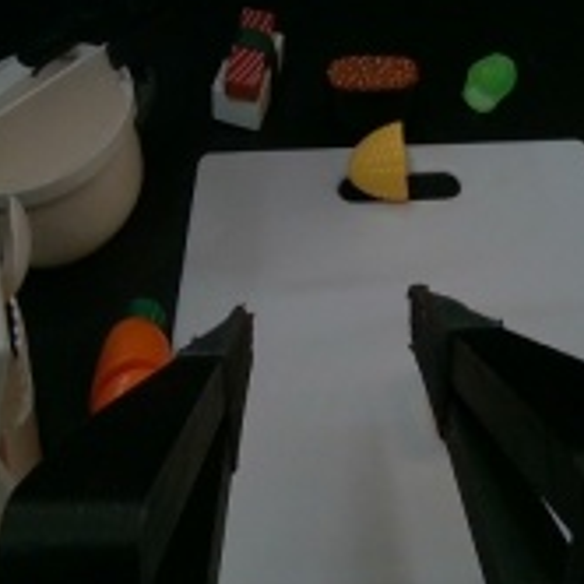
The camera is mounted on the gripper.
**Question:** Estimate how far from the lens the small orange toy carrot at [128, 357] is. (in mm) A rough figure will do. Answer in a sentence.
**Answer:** The small orange toy carrot at [128, 357] appears at a camera distance of 249 mm.

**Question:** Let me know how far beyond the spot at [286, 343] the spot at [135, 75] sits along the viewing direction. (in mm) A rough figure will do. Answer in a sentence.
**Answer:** From the camera, the spot at [135, 75] is more distant than the spot at [286, 343] by 49 mm.

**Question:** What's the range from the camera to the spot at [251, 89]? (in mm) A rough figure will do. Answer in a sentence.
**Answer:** The photo places the spot at [251, 89] at a depth of 352 mm.

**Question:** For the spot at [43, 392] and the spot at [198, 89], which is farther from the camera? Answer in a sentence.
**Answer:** When the spot at [43, 392] and the spot at [198, 89] are compared by camera distance, the farther is the spot at [198, 89].

